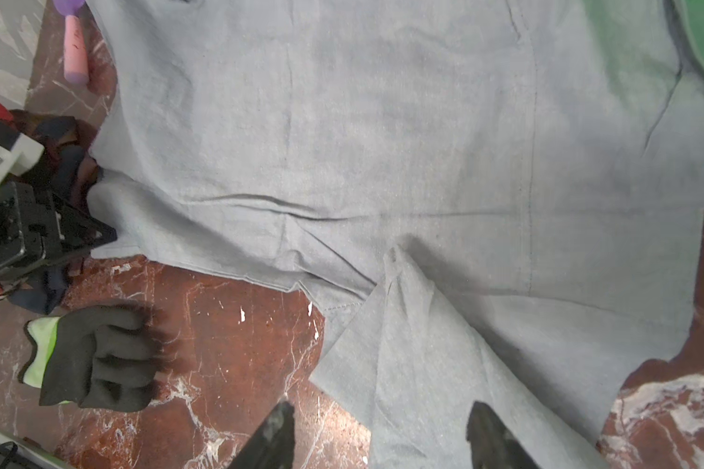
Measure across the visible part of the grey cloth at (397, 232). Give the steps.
True size ≈ 50.2 cm
Opposite edges: (118, 232), (700, 232)
Size in pixels = 700 - 118 = 582 px
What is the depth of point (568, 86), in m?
0.209
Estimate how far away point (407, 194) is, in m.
0.243
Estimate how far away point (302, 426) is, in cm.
25.6
